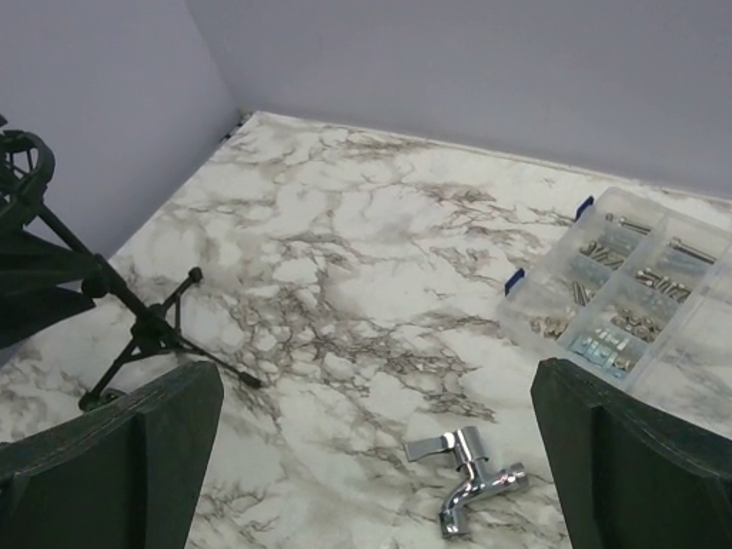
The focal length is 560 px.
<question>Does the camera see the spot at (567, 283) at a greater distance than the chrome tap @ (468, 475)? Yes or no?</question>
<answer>Yes</answer>
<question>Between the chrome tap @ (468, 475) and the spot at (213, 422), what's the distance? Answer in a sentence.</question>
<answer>In the real scene, the chrome tap @ (468, 475) and the spot at (213, 422) are separated by 34.1 centimetres, point to point.</answer>
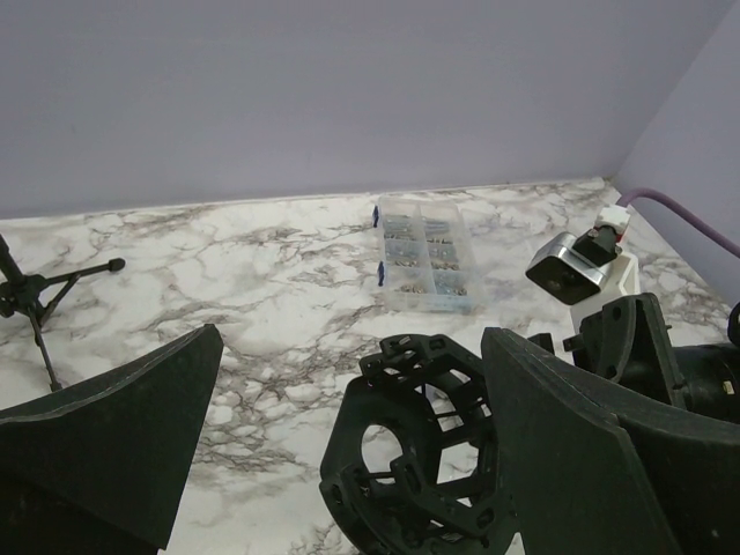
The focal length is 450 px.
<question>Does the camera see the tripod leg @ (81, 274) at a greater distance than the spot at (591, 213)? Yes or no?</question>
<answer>No</answer>
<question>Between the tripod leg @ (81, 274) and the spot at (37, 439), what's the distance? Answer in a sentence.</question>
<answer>In the real scene, the tripod leg @ (81, 274) and the spot at (37, 439) are separated by 55.3 centimetres, point to point.</answer>
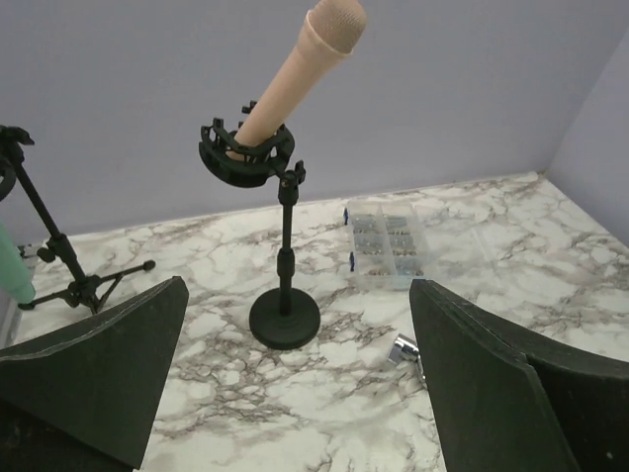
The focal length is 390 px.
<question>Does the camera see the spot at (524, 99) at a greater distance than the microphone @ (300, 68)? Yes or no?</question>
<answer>Yes</answer>
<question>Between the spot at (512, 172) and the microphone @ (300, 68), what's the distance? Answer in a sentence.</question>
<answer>In the real scene, the spot at (512, 172) and the microphone @ (300, 68) are separated by 79.5 centimetres, point to point.</answer>
